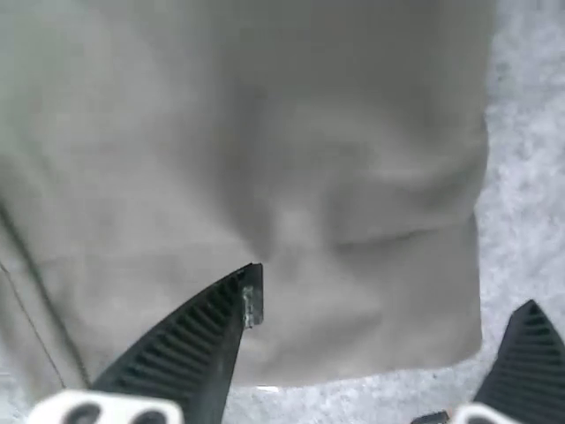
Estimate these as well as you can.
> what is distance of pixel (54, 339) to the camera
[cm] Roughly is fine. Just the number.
17
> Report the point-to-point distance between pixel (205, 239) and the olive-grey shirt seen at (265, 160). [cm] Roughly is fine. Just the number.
4
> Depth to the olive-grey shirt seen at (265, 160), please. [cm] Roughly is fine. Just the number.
13
